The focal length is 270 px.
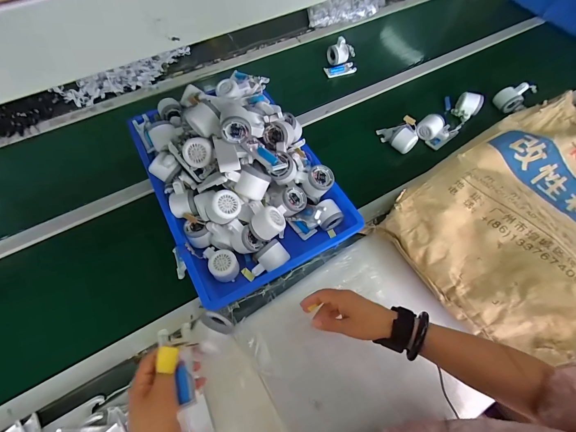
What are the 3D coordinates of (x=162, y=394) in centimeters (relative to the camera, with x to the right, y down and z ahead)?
(-14.6, 20.9, 31.9)

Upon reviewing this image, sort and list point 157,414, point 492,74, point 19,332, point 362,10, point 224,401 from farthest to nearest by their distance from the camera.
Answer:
point 362,10
point 492,74
point 19,332
point 224,401
point 157,414

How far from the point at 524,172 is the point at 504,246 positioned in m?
0.260

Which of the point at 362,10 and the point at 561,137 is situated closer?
the point at 561,137

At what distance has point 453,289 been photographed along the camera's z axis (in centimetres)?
52.5

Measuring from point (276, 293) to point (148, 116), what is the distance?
548 mm

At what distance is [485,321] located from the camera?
498mm

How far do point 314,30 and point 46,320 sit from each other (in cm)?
118.3

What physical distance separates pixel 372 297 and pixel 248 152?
390 millimetres

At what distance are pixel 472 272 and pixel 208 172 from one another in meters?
0.571

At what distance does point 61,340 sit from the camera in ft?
1.891

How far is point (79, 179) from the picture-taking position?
0.841 m

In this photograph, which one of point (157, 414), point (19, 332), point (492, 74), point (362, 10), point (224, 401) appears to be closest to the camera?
point (157, 414)

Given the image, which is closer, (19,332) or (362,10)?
(19,332)

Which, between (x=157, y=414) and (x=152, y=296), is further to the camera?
(x=152, y=296)

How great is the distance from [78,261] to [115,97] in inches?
20.32

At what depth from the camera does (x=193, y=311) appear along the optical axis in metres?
0.572

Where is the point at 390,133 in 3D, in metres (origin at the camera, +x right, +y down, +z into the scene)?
(0.290, -0.233, 0.769)

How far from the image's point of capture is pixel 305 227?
635mm

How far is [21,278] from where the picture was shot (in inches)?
21.51

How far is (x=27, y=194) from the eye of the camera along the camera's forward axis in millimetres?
753

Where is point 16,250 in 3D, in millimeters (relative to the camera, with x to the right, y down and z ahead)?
(-561, 71, 564)

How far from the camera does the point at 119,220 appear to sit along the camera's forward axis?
2.349ft
